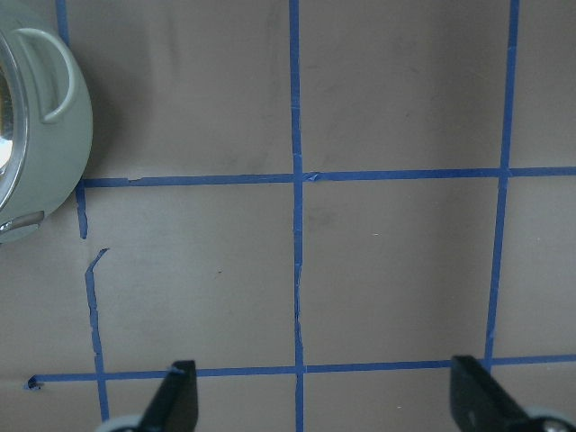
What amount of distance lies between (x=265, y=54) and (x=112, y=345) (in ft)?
1.248

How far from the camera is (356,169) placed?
469 mm

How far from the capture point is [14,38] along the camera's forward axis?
317 millimetres

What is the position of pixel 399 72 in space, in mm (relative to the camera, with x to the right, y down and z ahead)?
(118, -156, 450)

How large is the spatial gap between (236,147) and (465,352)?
14.78 inches

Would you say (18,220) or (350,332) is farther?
(350,332)

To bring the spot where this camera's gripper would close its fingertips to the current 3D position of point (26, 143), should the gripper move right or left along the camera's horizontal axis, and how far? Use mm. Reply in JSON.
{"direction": "left", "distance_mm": 216}

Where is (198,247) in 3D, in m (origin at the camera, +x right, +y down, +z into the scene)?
(-0.104, 0.035, 0.482)

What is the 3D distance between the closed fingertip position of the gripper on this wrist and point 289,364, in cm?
37.5

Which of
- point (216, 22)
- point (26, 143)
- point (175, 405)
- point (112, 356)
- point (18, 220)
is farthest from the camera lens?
point (112, 356)

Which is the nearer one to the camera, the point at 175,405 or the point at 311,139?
the point at 175,405

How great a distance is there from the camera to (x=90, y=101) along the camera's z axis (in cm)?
41.4

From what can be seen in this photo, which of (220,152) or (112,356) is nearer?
(220,152)

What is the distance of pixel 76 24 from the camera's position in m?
0.431

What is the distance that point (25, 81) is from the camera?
317mm

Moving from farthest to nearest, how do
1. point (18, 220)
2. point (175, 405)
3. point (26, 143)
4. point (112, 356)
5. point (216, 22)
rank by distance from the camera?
point (112, 356)
point (216, 22)
point (18, 220)
point (26, 143)
point (175, 405)

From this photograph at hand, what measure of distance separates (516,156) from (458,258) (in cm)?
13.3

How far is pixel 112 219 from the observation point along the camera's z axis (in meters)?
0.472

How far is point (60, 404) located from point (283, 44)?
1.651 feet

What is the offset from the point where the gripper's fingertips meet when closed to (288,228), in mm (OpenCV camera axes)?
(-13, -46, 320)

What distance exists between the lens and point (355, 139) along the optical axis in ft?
1.516

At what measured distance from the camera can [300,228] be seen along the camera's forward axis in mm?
481

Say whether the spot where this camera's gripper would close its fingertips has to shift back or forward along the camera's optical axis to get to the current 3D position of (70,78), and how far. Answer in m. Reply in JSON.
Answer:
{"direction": "forward", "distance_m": 0.165}

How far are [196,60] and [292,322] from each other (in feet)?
1.037

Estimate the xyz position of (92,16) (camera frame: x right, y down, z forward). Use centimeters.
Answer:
(-20.3, -20.8, 43.0)

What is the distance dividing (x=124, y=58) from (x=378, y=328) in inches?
16.51

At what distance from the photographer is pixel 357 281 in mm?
496
